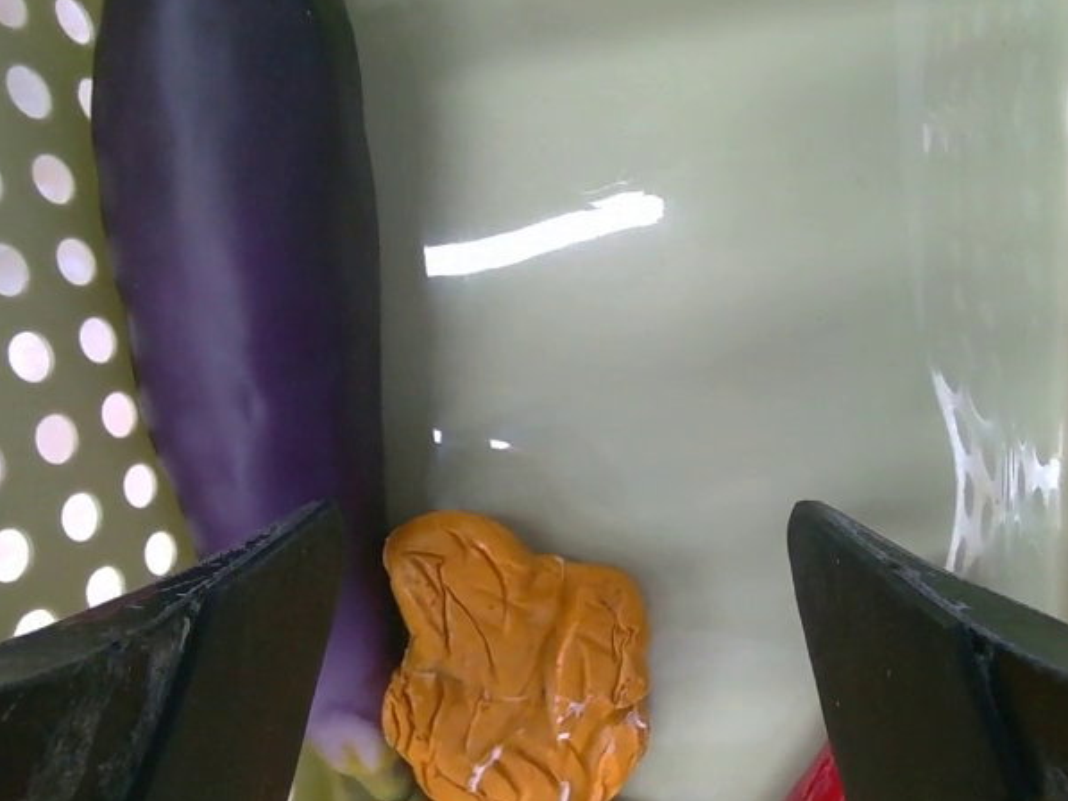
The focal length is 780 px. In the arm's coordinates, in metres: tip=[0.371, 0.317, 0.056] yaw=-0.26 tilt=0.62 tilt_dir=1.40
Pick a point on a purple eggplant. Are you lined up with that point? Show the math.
Purple eggplant: pixel (242, 249)
Where the gripper would land, going straight down: (577, 466)
Gap right in the picture ≈ -0.054 m
Gap up in the picture ≈ 0.051 m
Picture right, in the arm's axes = (cos(yaw), sin(yaw)) = (cos(-0.26), sin(-0.26)) = (0.966, -0.257)
Picture up, in the arm's axes = (-sin(yaw), cos(yaw)) = (0.257, 0.966)
Move = gap right × picture right + gap up × picture up = -0.054 × (0.966, -0.257) + 0.051 × (0.257, 0.966) = (-0.039, 0.063) m
Goal = tip + move = (0.371, 0.317) + (-0.039, 0.063) = (0.332, 0.380) m
Length of the move = √((-0.039)² + 0.063²) = 0.074 m
Lined up (within 0.02 m)? 0.074 ≥ 0.02, so no
